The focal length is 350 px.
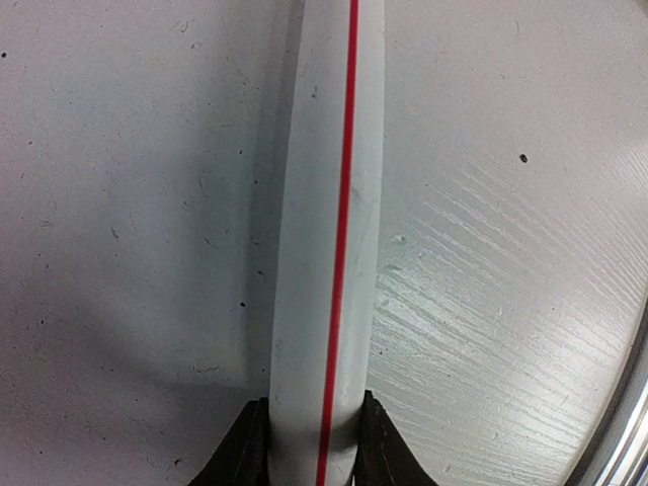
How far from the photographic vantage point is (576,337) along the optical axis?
11.7 cm

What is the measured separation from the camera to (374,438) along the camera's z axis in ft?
0.235

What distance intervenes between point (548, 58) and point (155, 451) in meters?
0.226

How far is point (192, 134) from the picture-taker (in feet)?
0.316

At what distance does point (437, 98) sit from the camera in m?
0.110

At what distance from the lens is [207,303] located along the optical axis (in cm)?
9.5

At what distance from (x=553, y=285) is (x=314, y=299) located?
0.327ft

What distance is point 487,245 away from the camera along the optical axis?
0.110 m

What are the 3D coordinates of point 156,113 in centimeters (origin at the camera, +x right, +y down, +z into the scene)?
(-4.9, -3.8, 9.4)

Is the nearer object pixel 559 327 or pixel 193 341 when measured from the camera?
pixel 193 341

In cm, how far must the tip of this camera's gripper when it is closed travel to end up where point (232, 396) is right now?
2.6

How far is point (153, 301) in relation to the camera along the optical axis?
0.092m

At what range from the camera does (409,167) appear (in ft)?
0.349

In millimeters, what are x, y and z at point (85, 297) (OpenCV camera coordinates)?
(-70, 18, 88)

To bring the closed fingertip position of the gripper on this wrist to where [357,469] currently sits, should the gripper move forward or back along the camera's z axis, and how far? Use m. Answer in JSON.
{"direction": "back", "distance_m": 0.022}

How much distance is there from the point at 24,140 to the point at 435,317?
0.153 m

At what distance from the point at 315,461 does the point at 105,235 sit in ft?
0.288

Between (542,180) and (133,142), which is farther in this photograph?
(542,180)

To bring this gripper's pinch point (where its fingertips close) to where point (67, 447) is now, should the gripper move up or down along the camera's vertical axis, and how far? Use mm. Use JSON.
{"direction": "down", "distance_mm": 22}

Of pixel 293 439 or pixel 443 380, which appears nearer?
pixel 293 439

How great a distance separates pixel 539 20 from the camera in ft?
0.405

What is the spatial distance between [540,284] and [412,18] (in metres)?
0.113

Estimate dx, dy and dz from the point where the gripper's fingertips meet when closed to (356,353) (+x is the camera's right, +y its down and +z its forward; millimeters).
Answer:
(11, -20, -5)

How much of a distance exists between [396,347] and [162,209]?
0.083 metres

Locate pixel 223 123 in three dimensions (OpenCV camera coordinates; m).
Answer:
(-0.028, -0.034, 0.098)
